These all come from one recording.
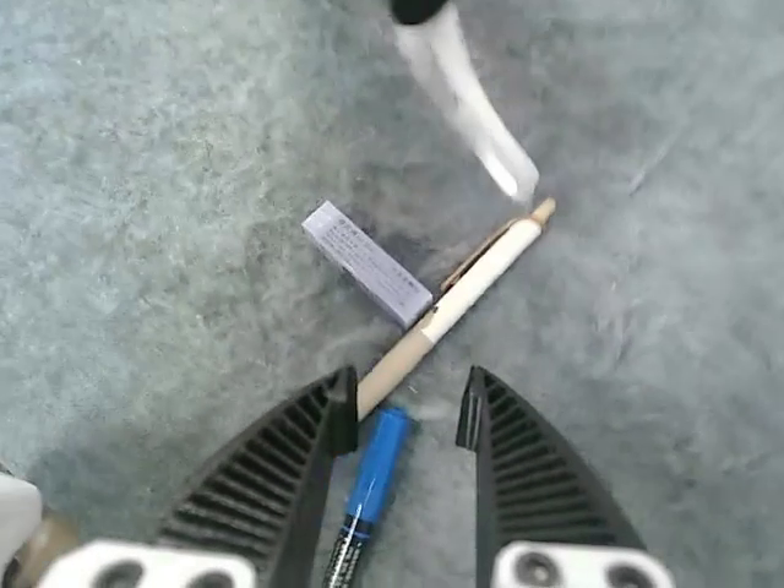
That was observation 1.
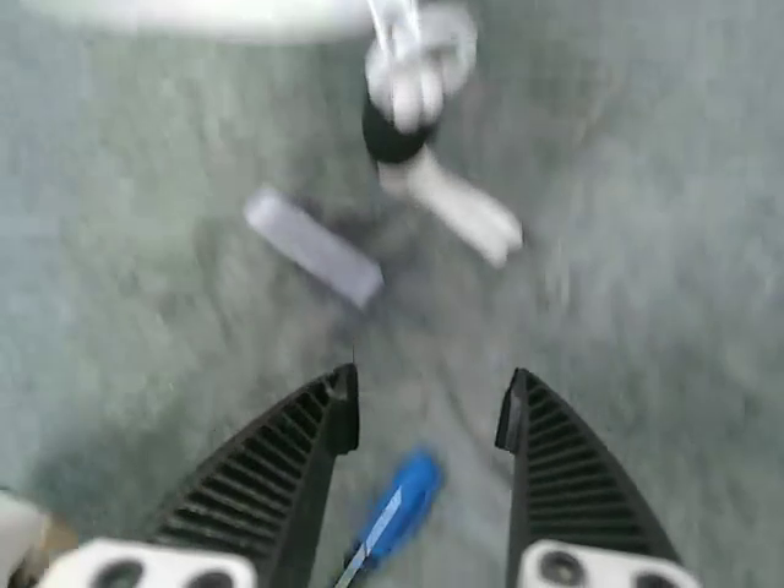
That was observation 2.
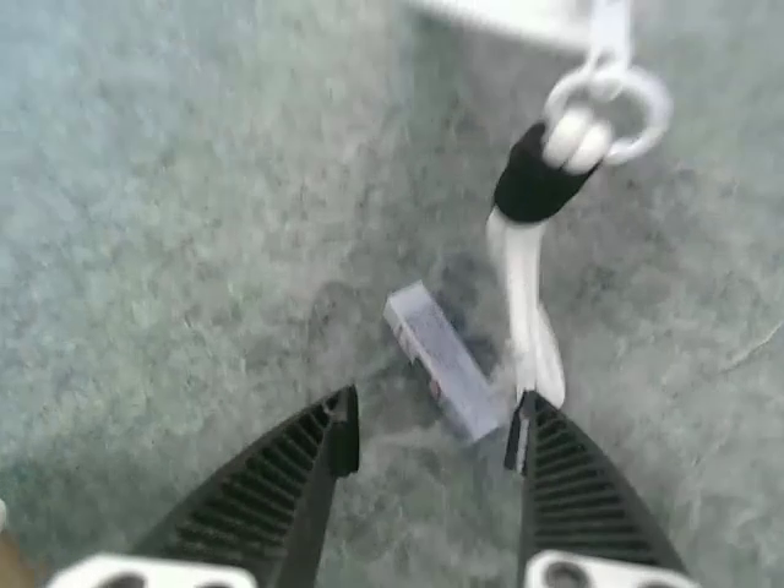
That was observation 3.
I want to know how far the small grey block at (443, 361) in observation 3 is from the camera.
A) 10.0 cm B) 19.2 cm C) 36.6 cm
B) 19.2 cm
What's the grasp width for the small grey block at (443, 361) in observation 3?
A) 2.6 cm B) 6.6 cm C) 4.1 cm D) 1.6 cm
D) 1.6 cm
